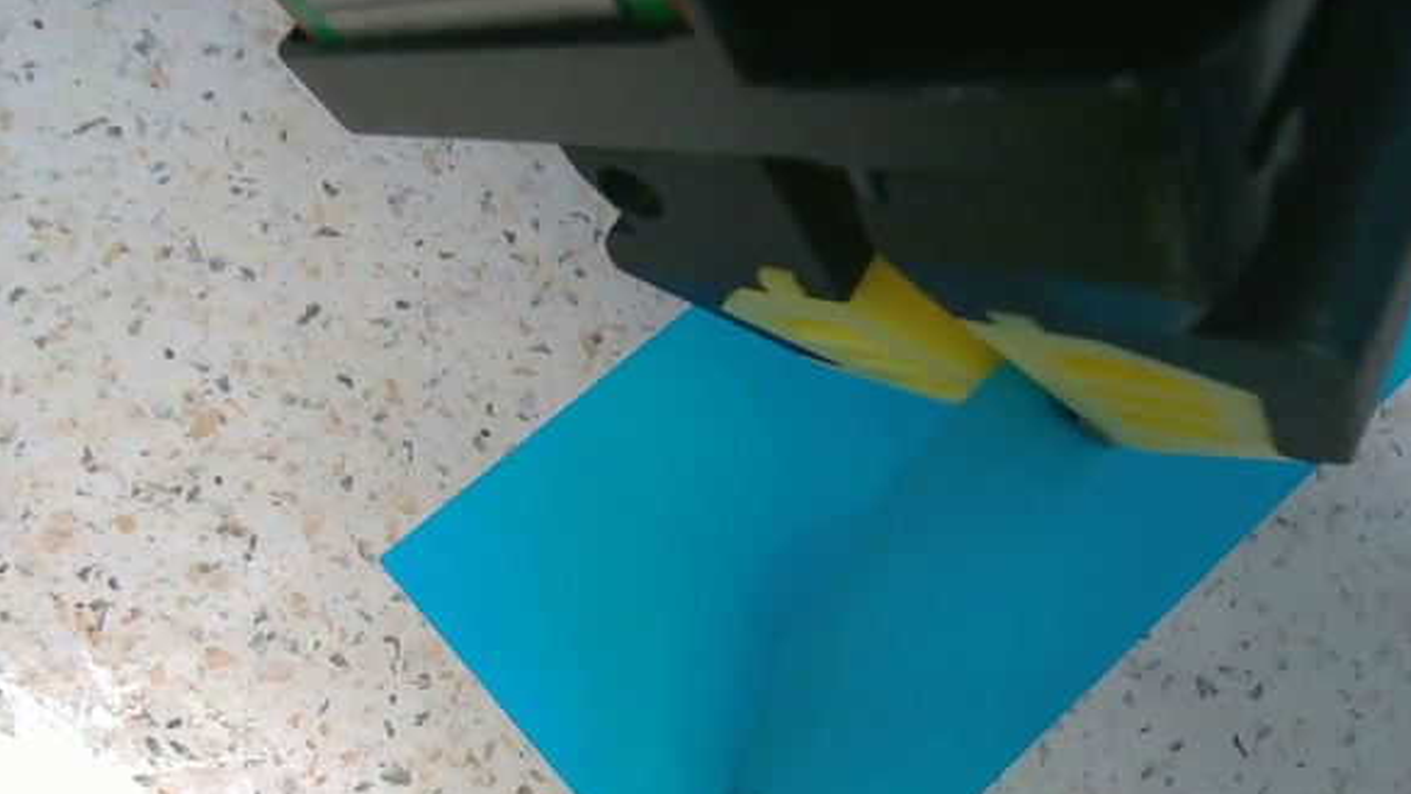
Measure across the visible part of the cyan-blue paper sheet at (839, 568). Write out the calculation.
True size ≈ 9.4 cm
Edges: (642, 351), (1012, 759)
Apparent size = √((1012 − 642)² + (759 − 351)²) = 551 px
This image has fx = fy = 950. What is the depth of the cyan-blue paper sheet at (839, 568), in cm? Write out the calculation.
Depth = focal length × true size ÷ apparent size = 950 × 9.4 ÷ 551 = 16.2 cm
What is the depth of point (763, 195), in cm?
6.7
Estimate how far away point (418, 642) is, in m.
0.155
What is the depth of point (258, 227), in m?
0.159
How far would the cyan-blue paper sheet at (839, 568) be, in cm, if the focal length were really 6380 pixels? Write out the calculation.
Depth = focal length × true size ÷ apparent size = 6380 × 9.4 ÷ 551 = 108.8 cm
